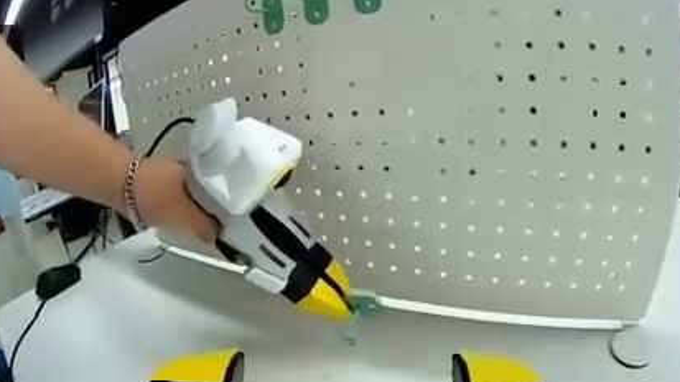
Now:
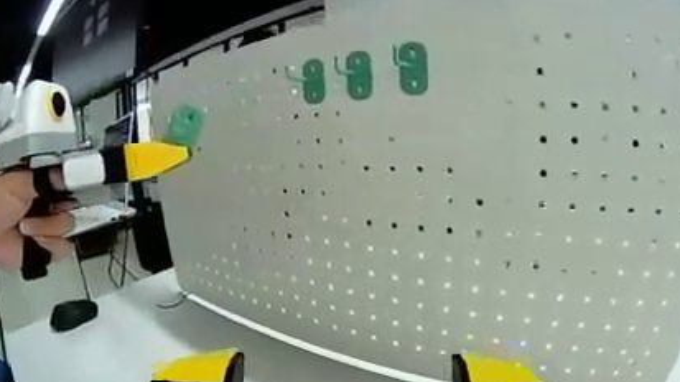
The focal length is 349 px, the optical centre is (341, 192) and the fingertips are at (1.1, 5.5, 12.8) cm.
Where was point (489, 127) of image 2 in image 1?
[444, 40]
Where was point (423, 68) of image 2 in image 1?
out of view
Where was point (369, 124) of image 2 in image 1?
[328, 46]
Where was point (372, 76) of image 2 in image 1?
[328, 0]
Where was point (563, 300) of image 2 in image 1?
[533, 231]
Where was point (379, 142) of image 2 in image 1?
[338, 63]
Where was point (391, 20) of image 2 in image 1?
out of view
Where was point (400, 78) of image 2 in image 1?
out of view
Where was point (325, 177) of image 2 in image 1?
[288, 102]
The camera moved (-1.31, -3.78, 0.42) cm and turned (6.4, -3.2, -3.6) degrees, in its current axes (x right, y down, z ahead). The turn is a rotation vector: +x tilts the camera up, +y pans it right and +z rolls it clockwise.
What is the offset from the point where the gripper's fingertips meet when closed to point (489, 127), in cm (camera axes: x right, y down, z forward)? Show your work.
In image 1: (444, 40)
Lens distortion: too large to triangulate
Depth ≈ 25.1 cm
Right of the camera ≈ 11.5 cm
Down from the camera ≈ -5.0 cm
From the fingertips = (right, down, depth) − fingertips = (11.5, -5.0, 25.1) − (1.1, 5.5, 12.8) = (10.4, -10.5, 12.3) cm
Between the fingers? no
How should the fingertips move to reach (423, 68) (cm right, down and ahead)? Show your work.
In image 1: out of view, so can't triangulate
Depth ≈ 26.9 cm
Right of the camera ≈ 6.8 cm
Down from the camera ≈ -10.2 cm
From the fingertips = (right, down, depth) − fingertips = (6.8, -10.2, 26.9) − (1.1, 5.5, 12.8) = (5.7, -15.7, 14.1) cm
Between the fingers? no
